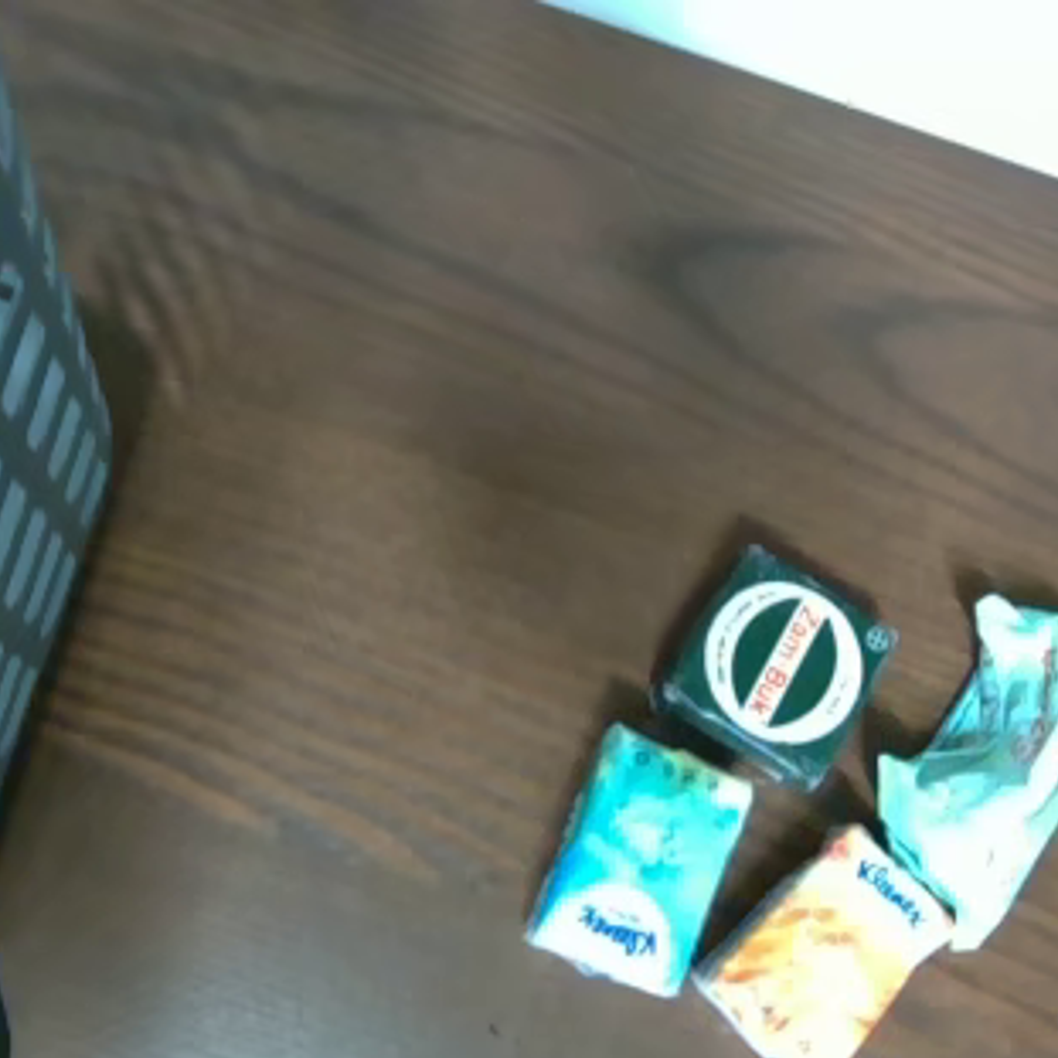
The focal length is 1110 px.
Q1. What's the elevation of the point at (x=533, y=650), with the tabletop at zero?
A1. Approximately 0.0 inches.

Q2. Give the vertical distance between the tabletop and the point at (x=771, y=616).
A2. Approximately 1.1 inches.

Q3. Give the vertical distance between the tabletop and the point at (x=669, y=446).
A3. Approximately 0.0 inches.

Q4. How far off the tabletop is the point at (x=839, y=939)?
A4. Approximately 1.2 inches.

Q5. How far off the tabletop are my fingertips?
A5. Approximately 11.3 inches.

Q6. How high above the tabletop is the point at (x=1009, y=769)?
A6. Approximately 1.5 inches.

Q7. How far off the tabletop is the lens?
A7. Approximately 15.3 inches.

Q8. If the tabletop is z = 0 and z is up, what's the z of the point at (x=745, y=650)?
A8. Approximately 1.0 inches.

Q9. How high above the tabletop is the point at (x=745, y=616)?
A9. Approximately 1.0 inches.

